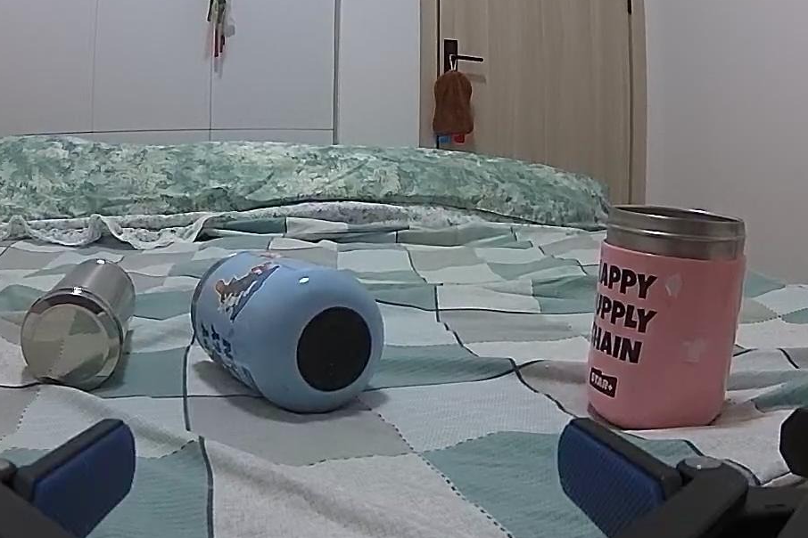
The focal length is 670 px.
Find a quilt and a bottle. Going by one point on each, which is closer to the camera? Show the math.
Quilt: pixel (192, 179), depth: about 115.8 cm
Bottle: pixel (290, 330), depth: about 33.7 cm
Comparison: 33.7 < 115.8
Closer to the camera: bottle
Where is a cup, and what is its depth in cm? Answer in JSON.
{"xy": [669, 321], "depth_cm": 29.9}
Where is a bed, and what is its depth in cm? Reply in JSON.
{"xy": [352, 513], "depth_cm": 22.3}
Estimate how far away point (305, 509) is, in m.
0.230
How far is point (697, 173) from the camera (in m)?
2.153
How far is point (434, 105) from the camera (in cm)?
234.1
